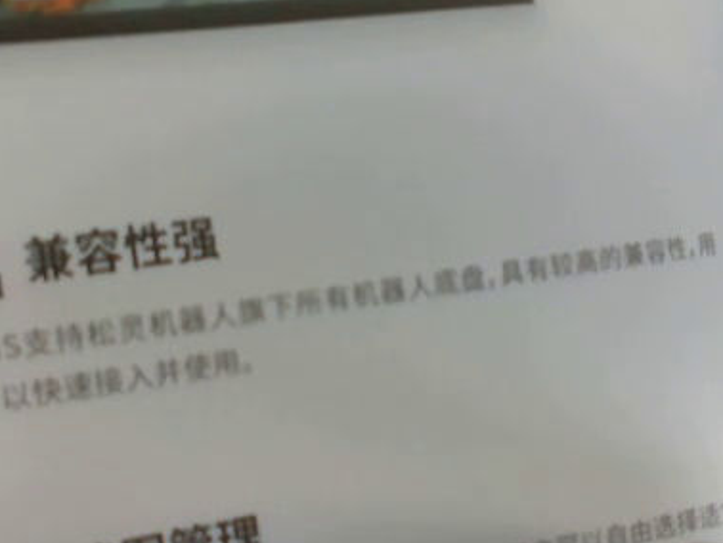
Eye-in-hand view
Question: Find the text page. Give the pixel, then the depth in millimetres.
Answer: (x=268, y=354), 107 mm

